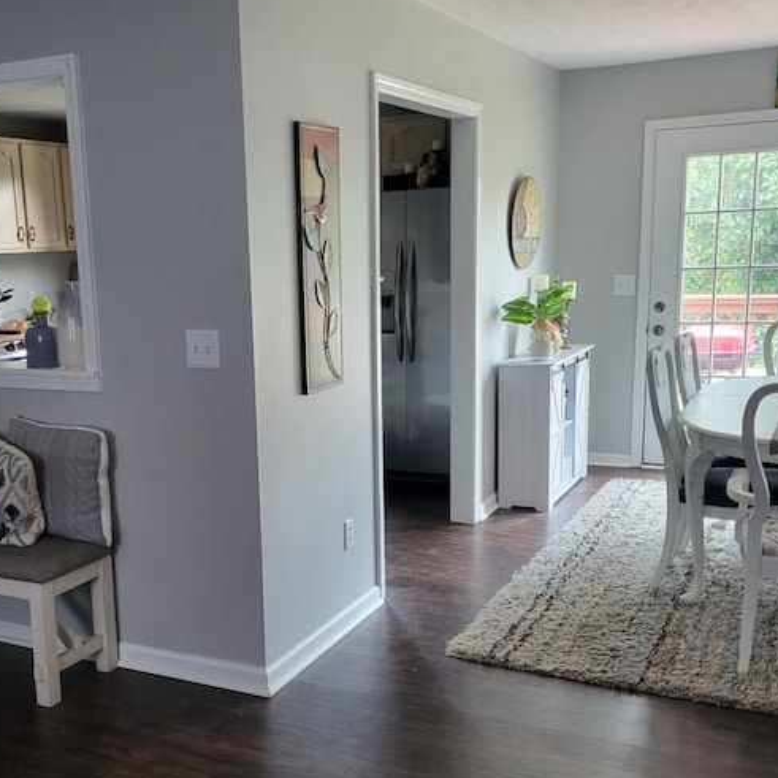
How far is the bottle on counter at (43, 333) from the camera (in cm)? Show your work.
Opposite edges: (36, 295), (42, 369)
Physical size: about 26.8 cm
Size in the image = sqrt((42 - 36)^2 + (369 - 295)^2) = 74 px
Focal length: about 1040 px
Depth = focal length * physical size / size in the image = 1040 * 26.8 / 74 = 376.6 cm
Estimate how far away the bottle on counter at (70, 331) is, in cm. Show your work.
Opposite edges: (67, 280), (73, 370)
Physical size: about 31.5 cm
Size in the image = sqrt((73 - 67)^2 + (370 - 280)^2) = 90 px
Depth = focal length * physical size / size in the image = 1040 * 31.5 / 90 = 364.0 cm
